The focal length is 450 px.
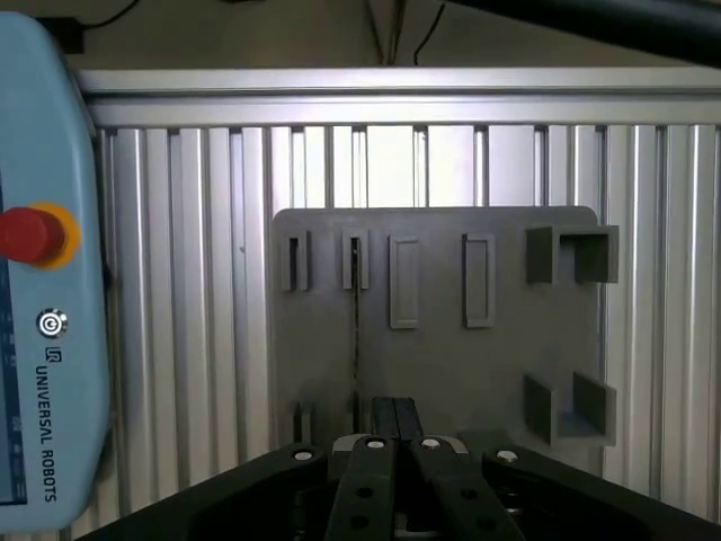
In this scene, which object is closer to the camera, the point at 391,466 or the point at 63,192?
the point at 391,466

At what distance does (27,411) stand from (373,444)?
0.791 ft

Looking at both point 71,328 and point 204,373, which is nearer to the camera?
point 71,328

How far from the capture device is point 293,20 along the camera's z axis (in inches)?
44.41

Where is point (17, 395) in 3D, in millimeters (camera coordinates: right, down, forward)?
(-197, 69, 253)

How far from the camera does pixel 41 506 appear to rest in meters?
0.254

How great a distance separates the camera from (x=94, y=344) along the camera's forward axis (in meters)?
0.251

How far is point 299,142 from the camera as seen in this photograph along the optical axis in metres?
0.290

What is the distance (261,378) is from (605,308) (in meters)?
0.234

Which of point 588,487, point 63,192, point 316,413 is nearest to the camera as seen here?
point 588,487

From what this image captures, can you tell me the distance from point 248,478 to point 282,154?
9.16 inches

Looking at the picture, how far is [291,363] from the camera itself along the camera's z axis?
0.929 feet

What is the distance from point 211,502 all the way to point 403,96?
0.267 m

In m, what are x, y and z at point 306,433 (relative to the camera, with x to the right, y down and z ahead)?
(-0.032, 0.094, 0.265)

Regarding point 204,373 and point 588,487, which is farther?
point 204,373

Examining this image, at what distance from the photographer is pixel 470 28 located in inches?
43.55

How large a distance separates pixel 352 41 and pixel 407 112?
3.196 feet

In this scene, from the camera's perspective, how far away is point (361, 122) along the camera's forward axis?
0.287 metres

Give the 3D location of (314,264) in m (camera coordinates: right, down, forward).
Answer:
(-0.028, -0.007, 0.281)

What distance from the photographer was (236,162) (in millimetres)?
290

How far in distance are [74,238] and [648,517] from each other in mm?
276

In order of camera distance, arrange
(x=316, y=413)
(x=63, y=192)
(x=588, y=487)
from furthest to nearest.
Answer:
(x=316, y=413)
(x=63, y=192)
(x=588, y=487)

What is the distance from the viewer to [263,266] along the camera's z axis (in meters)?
0.290
